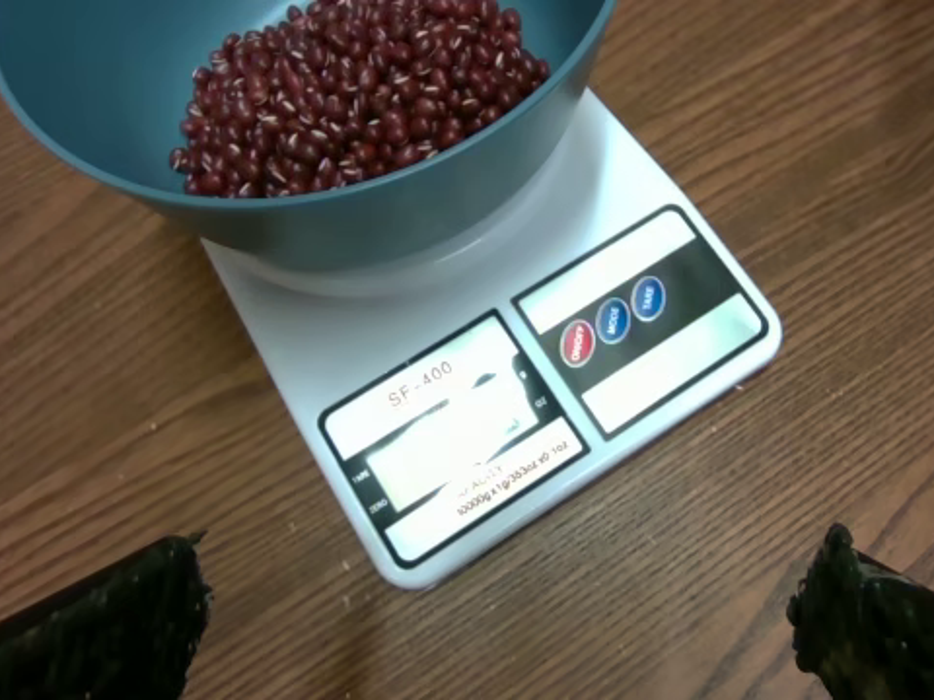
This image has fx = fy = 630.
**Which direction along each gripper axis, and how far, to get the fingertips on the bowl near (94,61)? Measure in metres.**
Left 0.125 m, up 0.068 m, forward 0.135 m

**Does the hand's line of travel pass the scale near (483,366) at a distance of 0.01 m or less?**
Nope

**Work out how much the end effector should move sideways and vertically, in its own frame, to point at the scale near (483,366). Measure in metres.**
Left 0.009 m, down 0.022 m

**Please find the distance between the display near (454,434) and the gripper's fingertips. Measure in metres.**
0.105 m

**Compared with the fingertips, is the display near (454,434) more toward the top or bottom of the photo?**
Top

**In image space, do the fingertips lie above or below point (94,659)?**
Above

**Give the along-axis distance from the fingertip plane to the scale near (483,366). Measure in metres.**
0.111 m

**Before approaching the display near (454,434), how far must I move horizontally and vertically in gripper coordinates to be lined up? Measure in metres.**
Left 0.018 m, down 0.038 m

